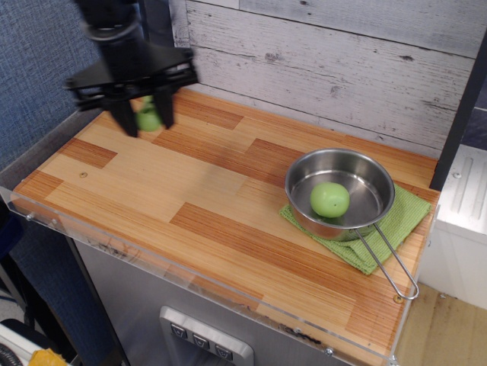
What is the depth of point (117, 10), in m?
0.301
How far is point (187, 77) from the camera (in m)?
0.373
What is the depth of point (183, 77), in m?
0.373
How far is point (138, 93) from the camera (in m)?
0.375
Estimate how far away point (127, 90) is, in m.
0.371
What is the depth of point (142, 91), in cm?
37.4
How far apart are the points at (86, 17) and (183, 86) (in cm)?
9.6
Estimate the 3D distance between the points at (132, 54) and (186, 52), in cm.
4.5
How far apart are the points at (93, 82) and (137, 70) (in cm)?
3.6
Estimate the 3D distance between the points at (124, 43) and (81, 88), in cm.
5.5
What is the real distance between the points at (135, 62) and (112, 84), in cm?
2.7
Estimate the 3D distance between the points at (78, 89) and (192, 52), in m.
0.093
